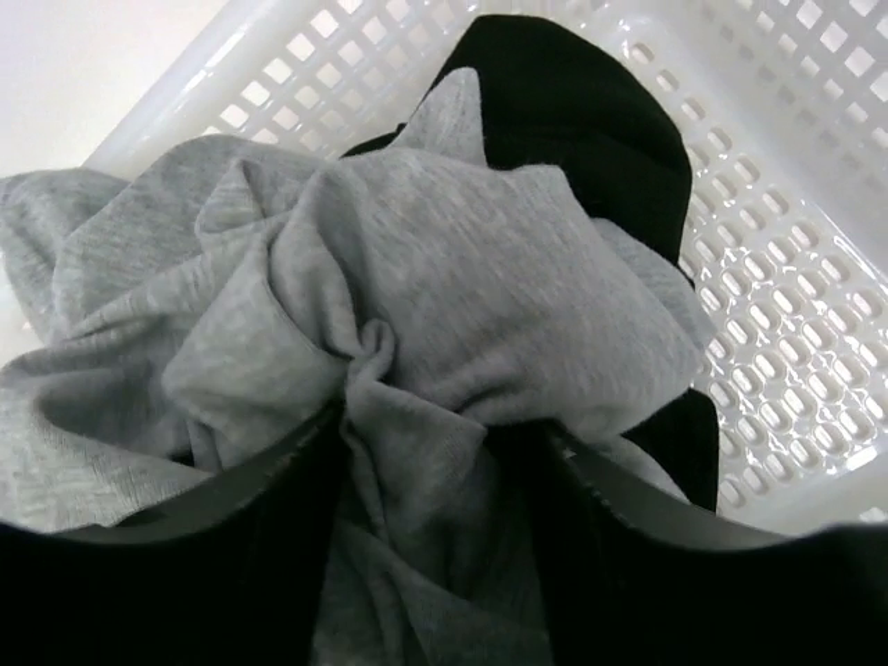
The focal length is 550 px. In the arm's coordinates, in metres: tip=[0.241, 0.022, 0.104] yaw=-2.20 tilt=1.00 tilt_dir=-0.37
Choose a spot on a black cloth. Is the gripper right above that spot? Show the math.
Black cloth: pixel (562, 104)
Spot straight below the gripper: (430, 411)
Gap right in the image ≈ 0.034 m
Gap up in the image ≈ 0.095 m
Image right, in the arm's axes = (cos(yaw), sin(yaw)) = (cos(-2.20), sin(-2.20)) = (-0.589, -0.808)
Image up, in the arm's axes = (-sin(yaw), cos(yaw)) = (0.808, -0.589)
Move = gap right * image right + gap up * image up = 0.034 * (-0.589, -0.808) + 0.095 * (0.808, -0.589) = (0.057, -0.083) m
New position = tip + move = (0.241, 0.022) + (0.057, -0.083) = (0.298, -0.061) m
Distance to move = sqrt(0.057^2 + (-0.083)^2) = 0.101 m
Lined up (within 0.02 m)? 0.101 >= 0.02, so no
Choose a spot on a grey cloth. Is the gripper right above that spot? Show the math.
Grey cloth: pixel (232, 290)
Spot straight below the gripper: (430, 411)
Gap right in the image ≈ -0.028 m
Gap up in the image ≈ 0.028 m
Image right, in the arm's axes = (cos(yaw), sin(yaw)) = (cos(-2.20), sin(-2.20)) = (-0.589, -0.808)
Image up, in the arm's axes = (-sin(yaw), cos(yaw)) = (0.808, -0.589)
Move = gap right * image right + gap up * image up = -0.028 * (-0.589, -0.808) + 0.028 * (0.808, -0.589) = (0.039, 0.006) m
New position = tip + move = (0.241, 0.022) + (0.039, 0.006) = (0.280, 0.028) m
Distance to move = sqrt(0.039^2 + 0.006^2) = 0.039 m
Lined up (within 0.02 m)? 0.039 >= 0.02, so no
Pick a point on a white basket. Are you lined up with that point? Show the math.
White basket: pixel (772, 86)
Spot straight below the gripper: (430, 411)
Gap right in the image ≈ 0.100 m
Gap up in the image ≈ 0.112 m
Image right, in the arm's axes = (cos(yaw), sin(yaw)) = (cos(-2.20), sin(-2.20)) = (-0.589, -0.808)
Image up, in the arm's axes = (-sin(yaw), cos(yaw)) = (0.808, -0.589)
Move = gap right * image right + gap up * image up = 0.100 * (-0.589, -0.808) + 0.112 * (0.808, -0.589) = (0.032, -0.147) m
New position = tip + move = (0.241, 0.022) + (0.032, -0.147) = (0.273, -0.125) m
Distance to move = sqrt(0.032^2 + (-0.147)^2) = 0.150 m
Lined up (within 0.02 m)? 0.150 >= 0.02, so no
